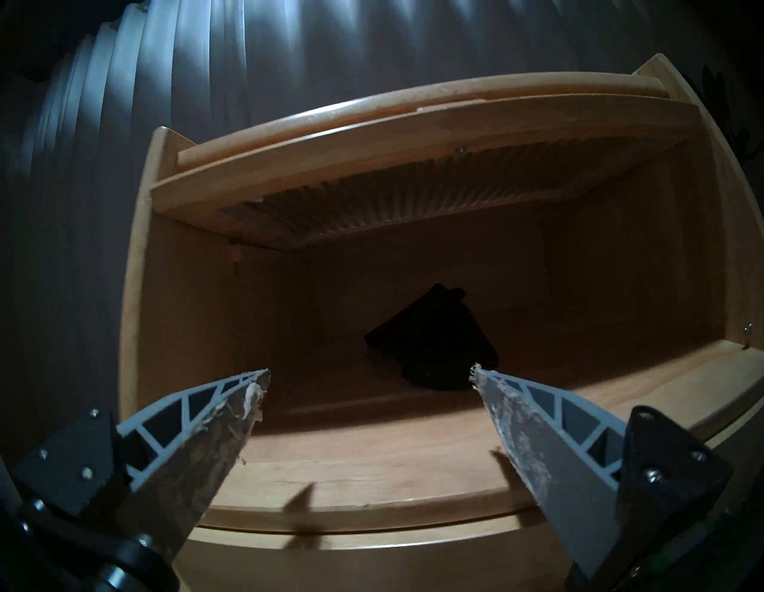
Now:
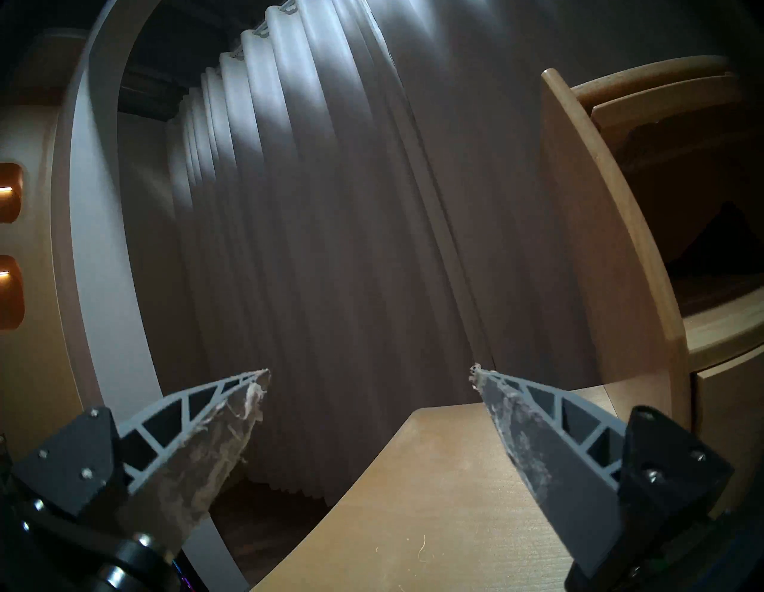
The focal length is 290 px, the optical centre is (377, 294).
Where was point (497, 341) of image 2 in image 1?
hidden
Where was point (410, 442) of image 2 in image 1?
hidden
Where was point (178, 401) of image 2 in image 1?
on the gripper
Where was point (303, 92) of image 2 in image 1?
[154, 74]
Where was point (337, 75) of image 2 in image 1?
[189, 62]
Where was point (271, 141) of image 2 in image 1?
[111, 120]
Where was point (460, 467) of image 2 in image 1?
hidden
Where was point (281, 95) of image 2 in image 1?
[134, 73]
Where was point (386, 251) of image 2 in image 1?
hidden
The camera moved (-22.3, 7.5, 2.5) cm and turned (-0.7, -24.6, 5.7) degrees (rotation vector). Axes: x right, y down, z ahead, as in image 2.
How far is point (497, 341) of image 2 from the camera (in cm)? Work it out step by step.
Same point in image 1: hidden, so can't triangulate
Depth ≈ 101.7 cm
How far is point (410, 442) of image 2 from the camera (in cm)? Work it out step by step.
Same point in image 1: hidden, so can't triangulate
Depth ≈ 47.6 cm
